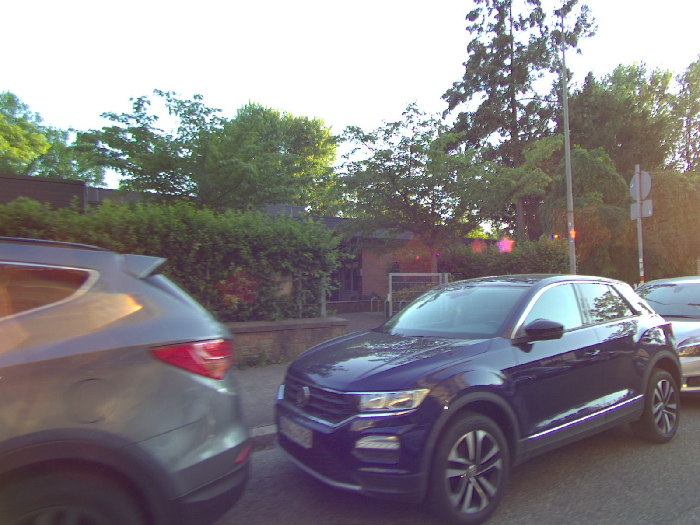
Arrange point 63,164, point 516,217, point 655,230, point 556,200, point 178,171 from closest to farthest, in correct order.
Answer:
point 178,171
point 655,230
point 556,200
point 516,217
point 63,164

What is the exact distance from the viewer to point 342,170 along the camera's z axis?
12.6m

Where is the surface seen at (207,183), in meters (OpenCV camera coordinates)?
(-3.31, -1.75, 9.98)

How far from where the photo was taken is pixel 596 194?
1757 cm

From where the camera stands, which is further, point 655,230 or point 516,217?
point 516,217

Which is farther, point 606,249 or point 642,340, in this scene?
point 606,249

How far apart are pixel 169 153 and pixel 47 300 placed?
780cm

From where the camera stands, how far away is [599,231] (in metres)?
16.2

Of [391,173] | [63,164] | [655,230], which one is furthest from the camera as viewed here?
[63,164]

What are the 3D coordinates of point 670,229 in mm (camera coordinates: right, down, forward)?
(11605, -1164, 15563)

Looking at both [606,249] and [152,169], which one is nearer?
[152,169]

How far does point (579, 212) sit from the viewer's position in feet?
55.9

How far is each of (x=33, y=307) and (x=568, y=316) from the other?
3.64 m

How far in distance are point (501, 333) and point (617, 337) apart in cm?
143

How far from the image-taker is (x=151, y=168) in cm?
996

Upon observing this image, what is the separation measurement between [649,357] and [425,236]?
33.8 ft

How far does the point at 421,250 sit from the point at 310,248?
9032 millimetres

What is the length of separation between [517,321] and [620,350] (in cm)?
130

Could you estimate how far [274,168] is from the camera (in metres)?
12.3

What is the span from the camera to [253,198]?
11.9m

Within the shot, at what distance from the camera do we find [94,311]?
1.94 m

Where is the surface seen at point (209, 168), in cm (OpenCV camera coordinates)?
(-306, -197, 944)

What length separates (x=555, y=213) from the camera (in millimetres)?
17825
